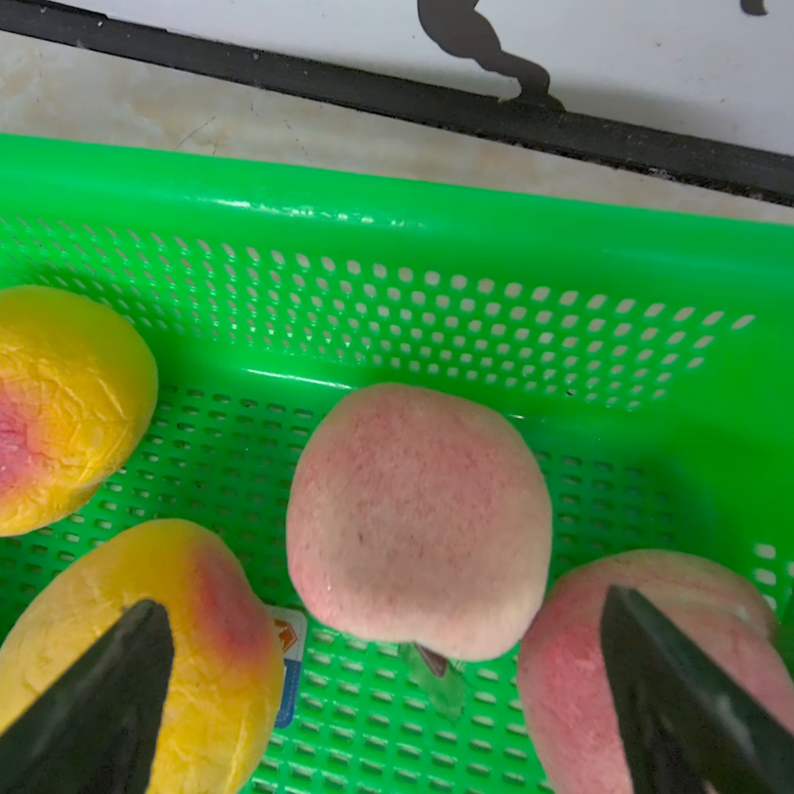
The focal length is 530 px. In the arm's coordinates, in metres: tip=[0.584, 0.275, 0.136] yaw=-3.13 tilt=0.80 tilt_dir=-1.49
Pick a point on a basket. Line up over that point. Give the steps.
Basket: at (303, 200)
Going straight down, the gripper lands at: (399, 598)
Error right in the image ≈ -0.023 m
Error up in the image ≈ 0.088 m
Image right, in the arm's axes = (cos(yaw), sin(yaw)) = (cos(-3.13), sin(-3.13)) = (-1.000, -0.012)
Image up, in the arm's axes = (-sin(yaw), cos(yaw)) = (0.012, -1.000)
Move = error right × image right + error up × image up = -0.023 × (-1.000, -0.012) + 0.088 × (0.012, -1.000) = (0.024, -0.088) m
Target = tip + move = (0.584, 0.275) + (0.024, -0.088) = (0.608, 0.187) m
Length of the move = √(0.024² + (-0.088)²) = 0.091 m
Lined up to begin with (within 0.02 m)? 0.091 ≥ 0.02, so no
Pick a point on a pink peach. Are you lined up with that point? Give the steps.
Pink peach: at (417, 522)
Going straight down, the gripper lands at: (399, 598)
Error right in the image ≈ 0.005 m
Error up in the image ≈ 0.018 m
Image right, in the arm's axes = (cos(yaw), sin(yaw)) = (cos(-3.13), sin(-3.13)) = (-1.000, -0.012)
Image up, in the arm's axes = (-sin(yaw), cos(yaw)) = (0.012, -1.000)
Move = error right × image right + error up × image up = 0.005 × (-1.000, -0.012) + 0.018 × (0.012, -1.000) = (-0.005, -0.018) m
Target = tip + move = (0.584, 0.275) + (-0.005, -0.018) = (0.579, 0.257) m
Length of the move = √((-0.005)² + (-0.018)²) = 0.019 m
Lined up (within 0.02 m)? 0.019 < 0.02, so yes
